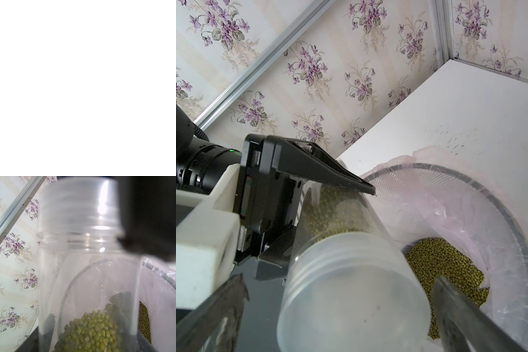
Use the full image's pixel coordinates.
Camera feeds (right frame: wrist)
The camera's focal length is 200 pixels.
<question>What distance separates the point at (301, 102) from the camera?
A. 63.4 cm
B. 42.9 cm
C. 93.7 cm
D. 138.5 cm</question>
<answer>A.</answer>
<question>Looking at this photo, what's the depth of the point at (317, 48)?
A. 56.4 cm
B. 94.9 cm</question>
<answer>A.</answer>
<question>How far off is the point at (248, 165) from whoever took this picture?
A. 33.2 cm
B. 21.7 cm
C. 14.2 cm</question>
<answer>C.</answer>
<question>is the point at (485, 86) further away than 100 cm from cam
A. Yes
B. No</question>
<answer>B.</answer>
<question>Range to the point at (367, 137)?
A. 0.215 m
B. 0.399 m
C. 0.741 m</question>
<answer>C.</answer>
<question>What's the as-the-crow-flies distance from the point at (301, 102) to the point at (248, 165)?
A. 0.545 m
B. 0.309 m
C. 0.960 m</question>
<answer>A.</answer>
